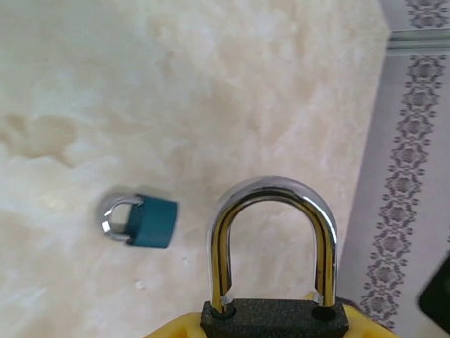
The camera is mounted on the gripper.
1. Before the grasp: does the small blue padlock near [149, 228] fit within a 16 millimetres grip aperture?
No
2. real length of the small blue padlock near [149, 228]?
55 millimetres
3. Find which of the small blue padlock near [149, 228] and the silver shackle near [262, 189] lies farther from the camera.
The small blue padlock
